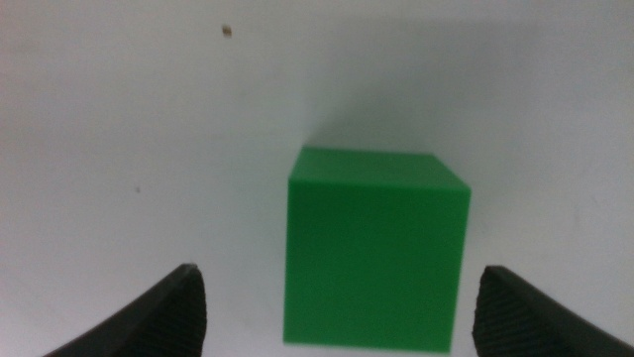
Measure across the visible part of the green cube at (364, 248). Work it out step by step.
Physical size ≈ 4.9 cm
Opposite edges: (286, 244), (462, 255)
Apparent size = √((462 - 286)² + (255 - 244)²) = 176 px
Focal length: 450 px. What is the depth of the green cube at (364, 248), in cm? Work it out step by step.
Depth = focal length × physical size / apparent size = 450 × 4.9 / 176 = 12.5 cm
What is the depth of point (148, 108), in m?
0.165
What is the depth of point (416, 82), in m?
0.160
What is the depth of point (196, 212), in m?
0.174
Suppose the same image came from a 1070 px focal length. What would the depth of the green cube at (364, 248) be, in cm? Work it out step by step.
Depth = focal length × physical size / apparent size = 1070 × 4.9 / 176 = 29.8 cm
